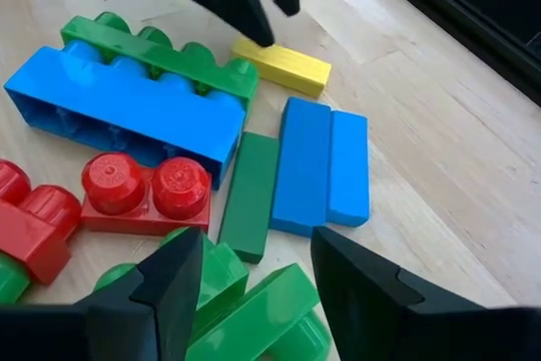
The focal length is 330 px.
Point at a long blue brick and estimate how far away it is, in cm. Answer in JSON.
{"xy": [119, 111], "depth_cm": 17.3}
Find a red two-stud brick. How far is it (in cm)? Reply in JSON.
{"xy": [144, 191], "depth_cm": 16.0}
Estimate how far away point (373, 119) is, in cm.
23.4
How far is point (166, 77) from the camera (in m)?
0.192
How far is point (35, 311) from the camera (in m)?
0.036
